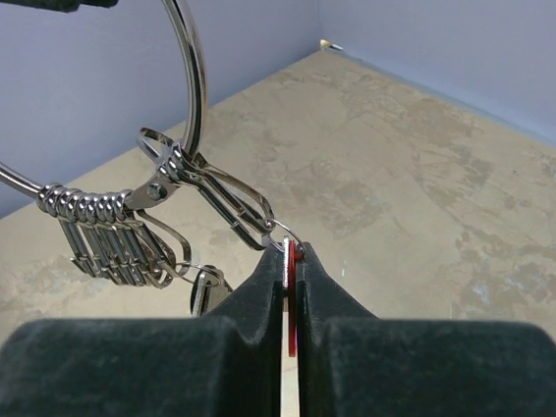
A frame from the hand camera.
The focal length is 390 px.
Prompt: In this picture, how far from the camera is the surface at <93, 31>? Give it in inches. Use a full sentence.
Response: The depth of the surface at <93, 31> is 22.6 in.

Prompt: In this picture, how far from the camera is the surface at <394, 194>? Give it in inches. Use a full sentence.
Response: The depth of the surface at <394, 194> is 18.9 in.

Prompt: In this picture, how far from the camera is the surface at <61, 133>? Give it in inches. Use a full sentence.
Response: The depth of the surface at <61, 133> is 24.4 in.

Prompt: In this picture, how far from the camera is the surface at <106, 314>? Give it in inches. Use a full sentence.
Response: The depth of the surface at <106, 314> is 17.5 in.

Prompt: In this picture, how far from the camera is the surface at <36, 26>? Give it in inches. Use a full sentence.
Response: The depth of the surface at <36, 26> is 21.0 in.

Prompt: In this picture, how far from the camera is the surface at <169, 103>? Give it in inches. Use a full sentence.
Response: The depth of the surface at <169, 103> is 27.5 in.

